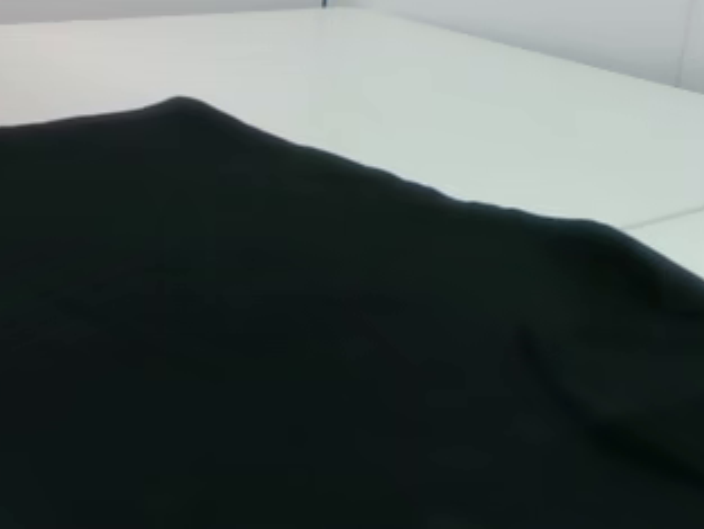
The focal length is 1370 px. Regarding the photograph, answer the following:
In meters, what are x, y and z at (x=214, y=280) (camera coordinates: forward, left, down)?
(0.598, 0.059, 0.007)

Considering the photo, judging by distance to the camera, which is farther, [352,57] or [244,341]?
[352,57]

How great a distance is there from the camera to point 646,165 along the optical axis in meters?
0.865

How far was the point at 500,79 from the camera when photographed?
42.06 inches

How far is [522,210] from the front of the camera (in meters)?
0.747

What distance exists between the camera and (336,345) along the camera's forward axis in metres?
0.540

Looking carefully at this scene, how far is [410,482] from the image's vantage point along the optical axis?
0.438 m

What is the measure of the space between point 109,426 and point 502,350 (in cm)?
16.8

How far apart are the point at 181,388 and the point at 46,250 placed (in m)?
0.149

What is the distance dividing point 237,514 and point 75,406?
0.296ft

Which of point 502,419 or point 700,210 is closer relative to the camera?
point 502,419

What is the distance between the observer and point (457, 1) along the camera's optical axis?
1249 millimetres

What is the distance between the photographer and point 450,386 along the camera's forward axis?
0.514m

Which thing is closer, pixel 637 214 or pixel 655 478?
pixel 655 478

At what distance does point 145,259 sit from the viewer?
2.008 feet

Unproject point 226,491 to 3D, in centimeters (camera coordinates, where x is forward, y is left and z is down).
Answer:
(42.5, 3.9, 7.1)

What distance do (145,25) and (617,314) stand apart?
64.5 centimetres
